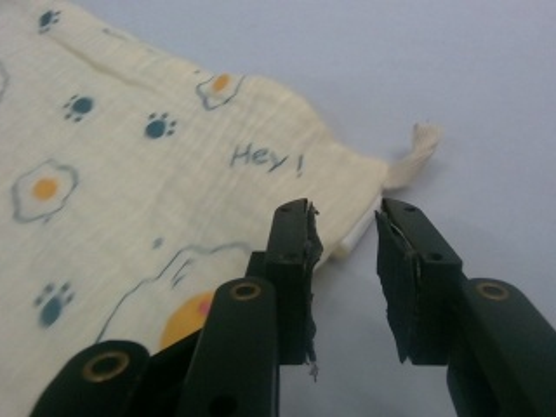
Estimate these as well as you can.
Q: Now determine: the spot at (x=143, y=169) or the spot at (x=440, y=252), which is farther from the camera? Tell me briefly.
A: The spot at (x=143, y=169).
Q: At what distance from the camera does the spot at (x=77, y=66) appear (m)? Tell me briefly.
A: 0.212 metres from the camera.
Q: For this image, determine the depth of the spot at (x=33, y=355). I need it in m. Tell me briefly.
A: About 0.122 metres.
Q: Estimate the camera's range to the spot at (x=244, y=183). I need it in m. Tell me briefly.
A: Its depth is about 0.160 metres.
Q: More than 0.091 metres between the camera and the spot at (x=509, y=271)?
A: Yes
